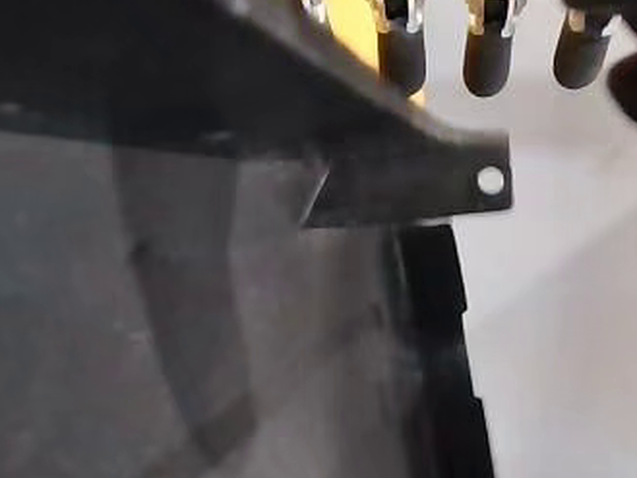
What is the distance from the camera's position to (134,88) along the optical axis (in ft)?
0.240

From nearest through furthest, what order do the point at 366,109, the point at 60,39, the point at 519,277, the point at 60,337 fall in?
the point at 60,39 → the point at 60,337 → the point at 366,109 → the point at 519,277

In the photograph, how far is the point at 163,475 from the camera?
3.98 inches

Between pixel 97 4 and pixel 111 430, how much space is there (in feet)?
0.175

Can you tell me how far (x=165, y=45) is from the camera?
0.065 metres

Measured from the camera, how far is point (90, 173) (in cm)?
9.0

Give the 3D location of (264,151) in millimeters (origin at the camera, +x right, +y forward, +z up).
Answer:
(-11, 121, 18)

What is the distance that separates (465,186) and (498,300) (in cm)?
44.1

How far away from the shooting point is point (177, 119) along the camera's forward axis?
0.299 feet

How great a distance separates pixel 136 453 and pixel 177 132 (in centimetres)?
4.7

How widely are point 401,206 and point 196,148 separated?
43 mm

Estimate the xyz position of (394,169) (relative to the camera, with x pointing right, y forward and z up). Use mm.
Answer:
(16, 122, 15)

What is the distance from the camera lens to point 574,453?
1.801 ft

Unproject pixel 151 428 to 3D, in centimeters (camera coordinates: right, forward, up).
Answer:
(-2.4, 10.0, -2.8)

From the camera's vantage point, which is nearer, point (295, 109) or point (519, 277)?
point (295, 109)

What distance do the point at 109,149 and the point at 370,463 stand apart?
0.356 ft

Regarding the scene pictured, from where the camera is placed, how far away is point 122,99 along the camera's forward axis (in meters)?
0.076

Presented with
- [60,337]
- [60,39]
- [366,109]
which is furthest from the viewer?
[366,109]

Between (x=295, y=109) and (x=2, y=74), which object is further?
(x=295, y=109)

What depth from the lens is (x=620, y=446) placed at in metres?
0.536

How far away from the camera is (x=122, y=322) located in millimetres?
101

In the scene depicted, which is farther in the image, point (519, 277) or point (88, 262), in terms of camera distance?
point (519, 277)

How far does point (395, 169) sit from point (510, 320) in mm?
469
